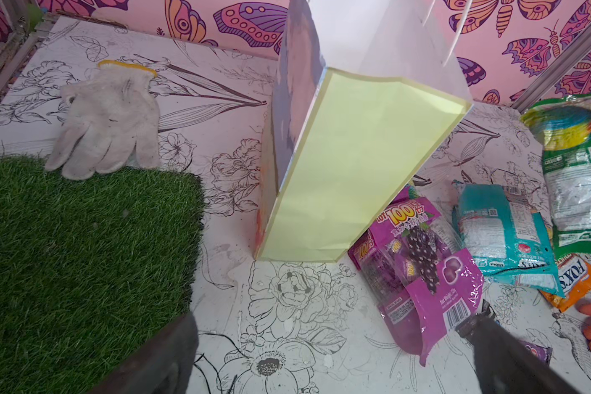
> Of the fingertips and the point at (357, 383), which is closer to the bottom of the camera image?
The point at (357, 383)
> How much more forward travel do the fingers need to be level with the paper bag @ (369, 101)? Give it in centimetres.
12
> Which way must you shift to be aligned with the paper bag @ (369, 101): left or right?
right
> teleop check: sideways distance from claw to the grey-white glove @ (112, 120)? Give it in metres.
0.30 left
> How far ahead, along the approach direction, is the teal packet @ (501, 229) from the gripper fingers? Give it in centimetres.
30
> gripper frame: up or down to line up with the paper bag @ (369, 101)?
up
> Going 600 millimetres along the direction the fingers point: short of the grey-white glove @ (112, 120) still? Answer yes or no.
No
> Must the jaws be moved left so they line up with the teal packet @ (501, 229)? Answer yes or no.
No
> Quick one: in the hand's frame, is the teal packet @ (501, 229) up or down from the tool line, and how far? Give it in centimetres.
19 down
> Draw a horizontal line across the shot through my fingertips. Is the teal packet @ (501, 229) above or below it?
Above
